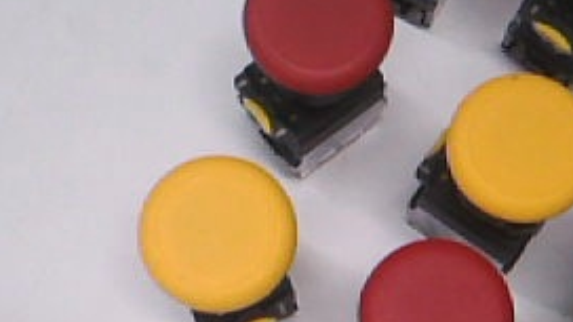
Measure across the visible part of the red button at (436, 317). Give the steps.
Physical size ≈ 3.7 cm
Edges: (361, 317), (512, 317)
Size in pixels = 512 - 361 = 151 px
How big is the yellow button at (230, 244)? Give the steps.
Physical size ≈ 3.8 cm
Edges: (163, 177), (273, 287)
Size in pixels = sqrt((273 - 163)^2 + (287 - 177)^2) = 156 px
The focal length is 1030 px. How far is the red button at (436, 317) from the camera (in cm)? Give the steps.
Depth = focal length * physical size / size in pixels = 1030 * 3.7 / 151 = 25.2 cm
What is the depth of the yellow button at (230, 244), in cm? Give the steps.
Depth = focal length * physical size / size in pixels = 1030 * 3.8 / 156 = 25.1 cm
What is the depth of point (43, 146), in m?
0.33
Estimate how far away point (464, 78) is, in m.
0.34
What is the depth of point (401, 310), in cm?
24.9
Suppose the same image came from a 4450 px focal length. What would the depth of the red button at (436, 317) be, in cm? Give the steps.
Depth = focal length * physical size / size in pixels = 4450 * 3.7 / 151 = 109.0 cm
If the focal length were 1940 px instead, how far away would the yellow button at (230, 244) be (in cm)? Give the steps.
Depth = focal length * physical size / size in pixels = 1940 * 3.8 / 156 = 47.3 cm
